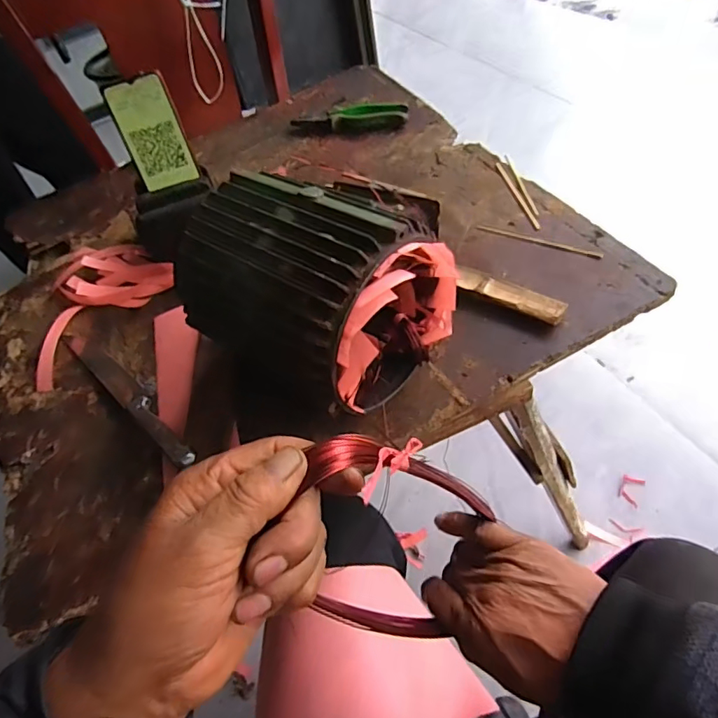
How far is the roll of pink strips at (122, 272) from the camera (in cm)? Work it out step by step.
Opposite edges: (57, 278), (173, 277)
Real size across the view ≈ 16.1 cm
Size in pixels = √((173 − 57)² + (278 − 277)²) = 116 px
Focal length ≈ 510 px
Depth = focal length × real size / size in pixels = 510 × 16.1 / 116 = 70.8 cm
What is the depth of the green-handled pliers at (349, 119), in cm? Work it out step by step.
Opposite edges: (291, 119), (408, 119)
Real size across the view ≈ 19.0 cm
Size in pixels = 408 − 291 = 117 px
Depth = focal length × real size / size in pixels = 510 × 19.0 / 117 = 82.8 cm
